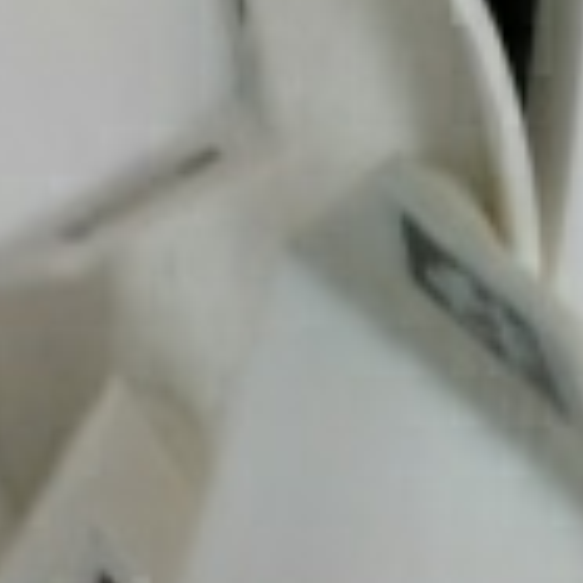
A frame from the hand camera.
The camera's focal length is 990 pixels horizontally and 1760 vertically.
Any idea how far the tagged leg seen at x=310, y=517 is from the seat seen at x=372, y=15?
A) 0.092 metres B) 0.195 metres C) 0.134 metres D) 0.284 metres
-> A
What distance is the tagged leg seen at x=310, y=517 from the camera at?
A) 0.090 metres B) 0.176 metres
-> A
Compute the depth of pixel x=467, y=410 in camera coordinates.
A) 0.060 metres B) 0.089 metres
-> B
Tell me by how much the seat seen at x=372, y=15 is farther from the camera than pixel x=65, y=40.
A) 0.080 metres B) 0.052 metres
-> A
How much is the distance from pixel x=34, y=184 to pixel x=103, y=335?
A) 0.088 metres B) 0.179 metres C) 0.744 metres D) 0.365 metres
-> A
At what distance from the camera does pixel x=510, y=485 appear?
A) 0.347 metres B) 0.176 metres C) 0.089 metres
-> C
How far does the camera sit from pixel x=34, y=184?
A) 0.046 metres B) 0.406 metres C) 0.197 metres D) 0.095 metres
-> D
